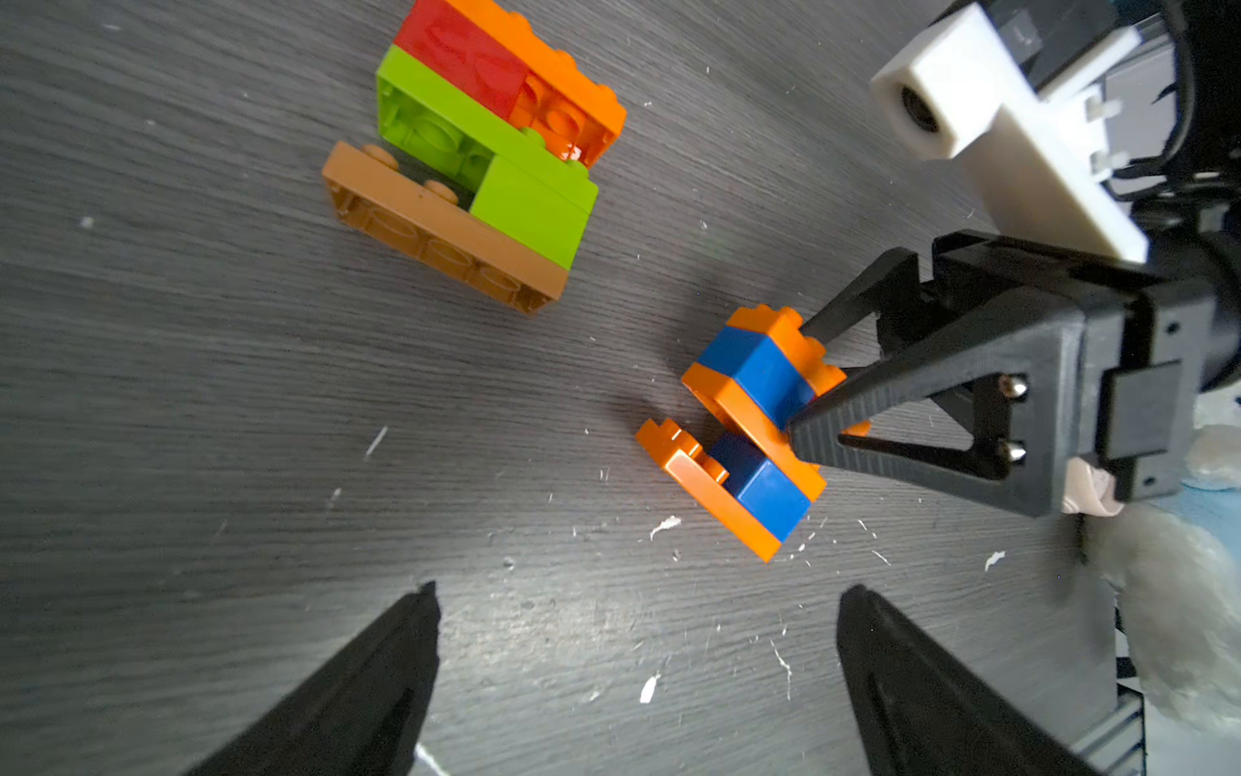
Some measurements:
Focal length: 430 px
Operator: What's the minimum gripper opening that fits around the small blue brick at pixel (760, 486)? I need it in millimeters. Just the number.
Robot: 18
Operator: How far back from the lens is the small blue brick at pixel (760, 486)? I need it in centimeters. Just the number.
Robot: 16
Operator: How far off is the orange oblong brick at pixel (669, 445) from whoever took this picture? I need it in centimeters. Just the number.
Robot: 15
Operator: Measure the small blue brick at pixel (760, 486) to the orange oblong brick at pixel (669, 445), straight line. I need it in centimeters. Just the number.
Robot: 4
